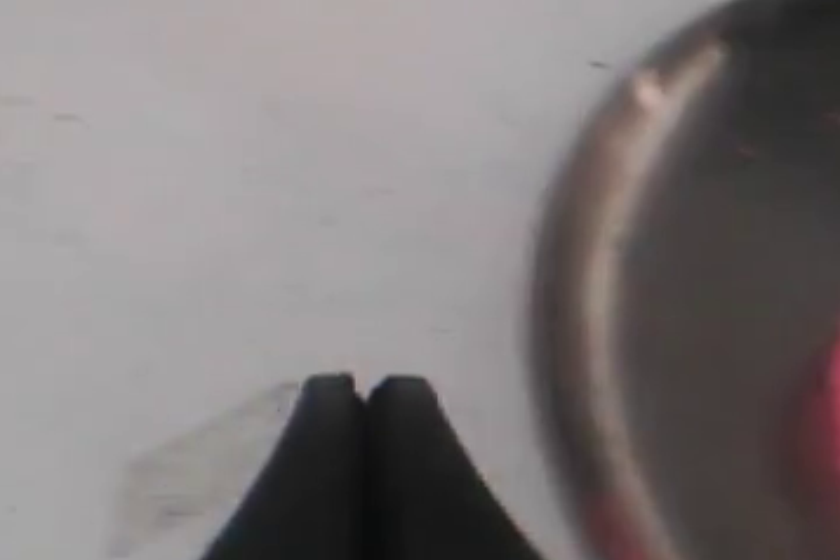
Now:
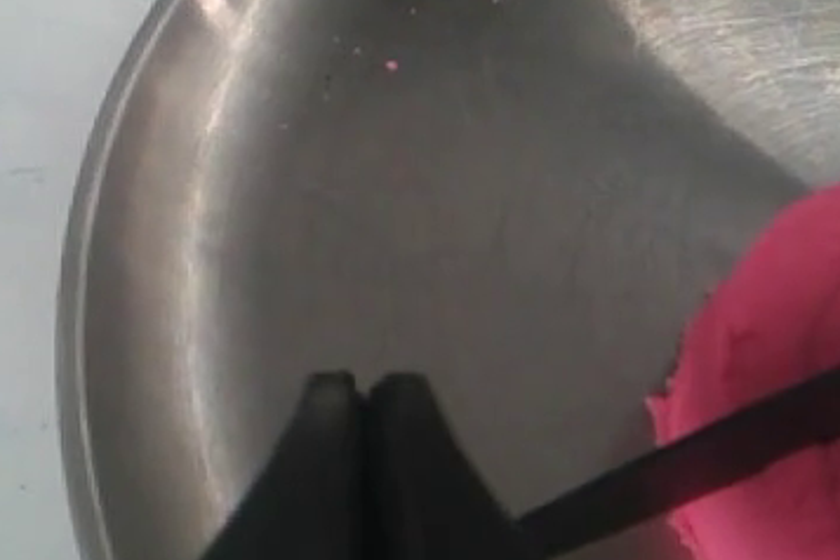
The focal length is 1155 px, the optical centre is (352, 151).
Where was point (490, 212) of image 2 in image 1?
[796, 257]
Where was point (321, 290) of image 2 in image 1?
[681, 277]
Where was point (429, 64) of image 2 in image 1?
[776, 157]
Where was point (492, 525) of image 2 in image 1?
on the gripper
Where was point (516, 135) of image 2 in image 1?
[824, 214]
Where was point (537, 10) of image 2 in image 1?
out of view
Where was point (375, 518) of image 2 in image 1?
on the gripper
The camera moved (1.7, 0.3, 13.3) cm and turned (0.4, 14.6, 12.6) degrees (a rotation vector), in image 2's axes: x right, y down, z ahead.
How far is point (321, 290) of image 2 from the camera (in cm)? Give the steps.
Match in image 1: (681, 277)
Lens distortion: small
Corrected for the turn = (681, 277) rotated by (-0.4, -14.6, -12.6) degrees = (400, 240)
Parallax in x = 400 - 321 = 79 px
Pixels from centre = 400 - 352 = 48 px
Depth = (focal length · move right - pixels from centre · move ahead) / parallax = (1155 · 1.7 - 48 · 13.3) / 79 = (1963.5 - 638.4) / 79 = 1325.1 / 79 = 16.8 cm
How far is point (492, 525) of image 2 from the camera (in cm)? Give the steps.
Match in image 1: it moves with the camera, so can't triangulate
Depth ≈ 8.7 cm
